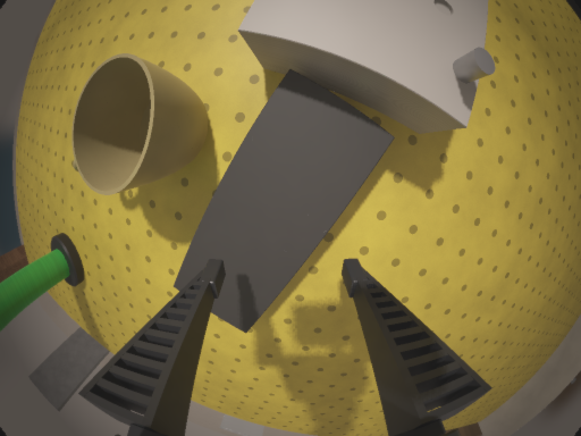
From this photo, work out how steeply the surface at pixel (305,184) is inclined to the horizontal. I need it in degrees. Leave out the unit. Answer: 0
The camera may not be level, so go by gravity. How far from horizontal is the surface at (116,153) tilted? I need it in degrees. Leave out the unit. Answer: 85
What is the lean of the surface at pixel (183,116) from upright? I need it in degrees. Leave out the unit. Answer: 3
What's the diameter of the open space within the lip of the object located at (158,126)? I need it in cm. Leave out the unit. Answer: 8.3
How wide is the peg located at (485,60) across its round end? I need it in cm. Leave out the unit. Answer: 1.4
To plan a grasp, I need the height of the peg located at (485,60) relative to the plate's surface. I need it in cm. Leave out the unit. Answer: 2.1
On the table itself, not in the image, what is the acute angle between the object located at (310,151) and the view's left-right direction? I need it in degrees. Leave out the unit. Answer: 57
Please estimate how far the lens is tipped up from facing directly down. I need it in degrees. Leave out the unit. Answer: 17
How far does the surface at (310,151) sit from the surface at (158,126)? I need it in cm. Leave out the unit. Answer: 8.8
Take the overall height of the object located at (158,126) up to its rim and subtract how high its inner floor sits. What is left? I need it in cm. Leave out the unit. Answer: 7.1
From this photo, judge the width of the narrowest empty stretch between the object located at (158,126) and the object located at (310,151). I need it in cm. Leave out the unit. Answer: 3.2
